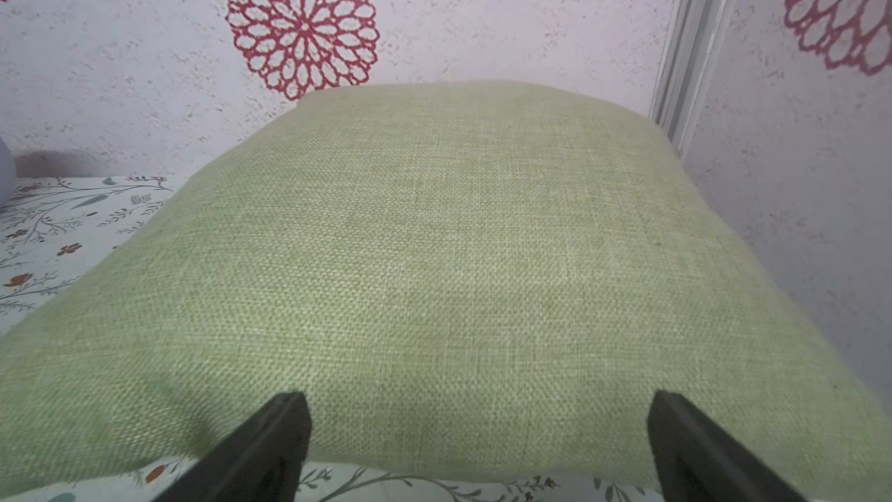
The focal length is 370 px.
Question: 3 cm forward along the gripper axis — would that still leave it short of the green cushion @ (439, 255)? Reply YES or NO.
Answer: YES

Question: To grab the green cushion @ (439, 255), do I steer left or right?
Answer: left

